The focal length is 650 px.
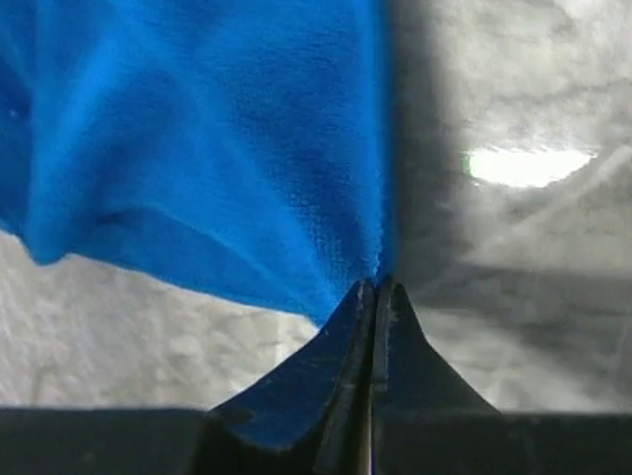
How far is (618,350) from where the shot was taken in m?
0.122

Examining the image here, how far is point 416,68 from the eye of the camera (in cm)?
13.3

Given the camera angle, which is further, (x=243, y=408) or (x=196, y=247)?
(x=196, y=247)

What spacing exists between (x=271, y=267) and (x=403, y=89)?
68 mm

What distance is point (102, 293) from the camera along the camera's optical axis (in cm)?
31.9

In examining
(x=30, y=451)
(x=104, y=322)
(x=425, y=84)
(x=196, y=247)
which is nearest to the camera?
(x=30, y=451)

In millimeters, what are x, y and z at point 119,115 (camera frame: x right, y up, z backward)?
(-59, 37, -203)

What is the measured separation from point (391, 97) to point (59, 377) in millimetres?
359

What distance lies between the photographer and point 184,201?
203 mm

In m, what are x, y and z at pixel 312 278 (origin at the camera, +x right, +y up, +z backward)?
(0.000, -0.011, -0.172)

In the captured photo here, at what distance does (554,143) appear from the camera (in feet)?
0.380

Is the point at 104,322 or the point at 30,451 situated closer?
the point at 30,451

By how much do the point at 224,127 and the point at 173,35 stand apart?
0.027 metres

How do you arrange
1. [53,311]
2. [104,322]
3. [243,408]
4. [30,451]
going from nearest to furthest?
1. [30,451]
2. [243,408]
3. [104,322]
4. [53,311]

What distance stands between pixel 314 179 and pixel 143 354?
18.1 centimetres

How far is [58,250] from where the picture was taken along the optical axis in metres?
0.259

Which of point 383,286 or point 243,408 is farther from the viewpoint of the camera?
point 383,286

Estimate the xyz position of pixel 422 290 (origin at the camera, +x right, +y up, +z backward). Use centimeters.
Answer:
(2.6, -1.3, -15.7)

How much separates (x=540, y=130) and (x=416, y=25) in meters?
0.034

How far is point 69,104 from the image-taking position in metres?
0.218

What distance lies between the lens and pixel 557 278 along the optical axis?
12.6 cm

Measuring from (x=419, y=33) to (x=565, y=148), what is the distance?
0.039 m

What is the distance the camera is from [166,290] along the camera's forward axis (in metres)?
0.265
